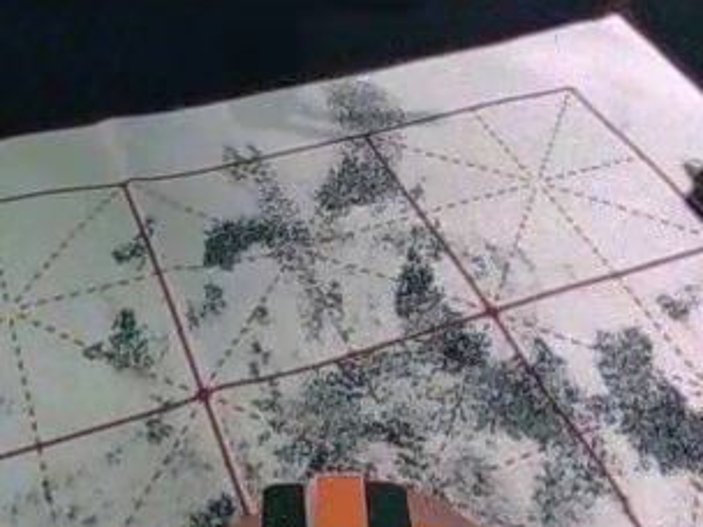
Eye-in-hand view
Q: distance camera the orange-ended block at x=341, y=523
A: 14.6cm
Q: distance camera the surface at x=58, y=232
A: 31.1cm
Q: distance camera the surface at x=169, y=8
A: 41.7cm
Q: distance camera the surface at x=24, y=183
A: 32.6cm
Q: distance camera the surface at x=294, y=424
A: 26.7cm
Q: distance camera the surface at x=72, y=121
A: 35.3cm
